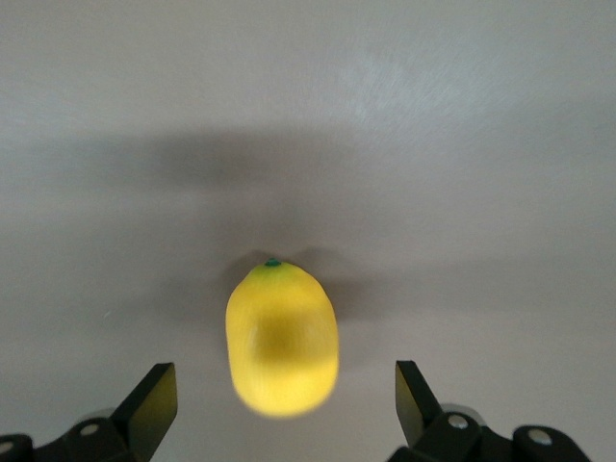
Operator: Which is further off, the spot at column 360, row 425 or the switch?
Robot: not in the image
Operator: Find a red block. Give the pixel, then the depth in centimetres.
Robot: no red block in view
Operator: I want to know how far the spot at column 85, row 235 is from the camera. I need it in centimetres. Roughly is fine.
Robot: 23 cm
Operator: Estimate depth: the spot at column 460, row 442. I need it in centimetres. Roughly is fine.
Robot: 10 cm
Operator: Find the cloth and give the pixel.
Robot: not found
Operator: Locate the lemon with one point.
Robot: column 282, row 339
